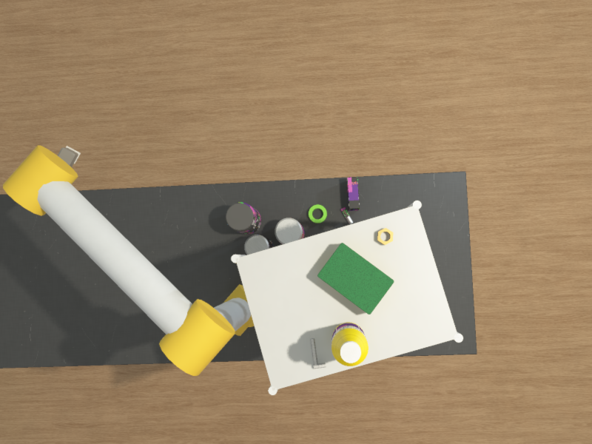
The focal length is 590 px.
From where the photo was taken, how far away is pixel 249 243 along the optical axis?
1569mm

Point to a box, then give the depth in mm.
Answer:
(353, 194), 1616 mm

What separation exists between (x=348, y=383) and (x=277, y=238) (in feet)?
3.166

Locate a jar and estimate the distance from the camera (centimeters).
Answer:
(243, 218), 154.3 centimeters

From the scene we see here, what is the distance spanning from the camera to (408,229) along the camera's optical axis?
102.0 cm

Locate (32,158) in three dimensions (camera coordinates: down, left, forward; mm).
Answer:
(-114, 474, 1060)

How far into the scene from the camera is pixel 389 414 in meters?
2.283

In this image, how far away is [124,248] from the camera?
1036mm

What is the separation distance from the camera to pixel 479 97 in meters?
2.342

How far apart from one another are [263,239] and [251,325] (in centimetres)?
25.7

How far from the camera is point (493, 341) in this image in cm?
227.4

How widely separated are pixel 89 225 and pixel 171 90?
1.503 metres

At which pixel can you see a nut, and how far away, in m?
[379,238], 1.009 m

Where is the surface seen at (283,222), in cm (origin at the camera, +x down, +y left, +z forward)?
(0.1, 3.5, 157.8)

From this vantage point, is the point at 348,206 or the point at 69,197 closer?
the point at 69,197

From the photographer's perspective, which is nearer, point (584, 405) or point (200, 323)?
point (200, 323)

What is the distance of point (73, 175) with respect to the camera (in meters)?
1.094

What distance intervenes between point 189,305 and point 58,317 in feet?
2.867

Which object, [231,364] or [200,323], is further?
[231,364]

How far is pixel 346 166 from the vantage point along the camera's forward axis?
2.360 metres

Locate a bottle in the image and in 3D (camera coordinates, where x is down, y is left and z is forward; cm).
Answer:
(349, 344), at (17.8, -7.8, 85.8)
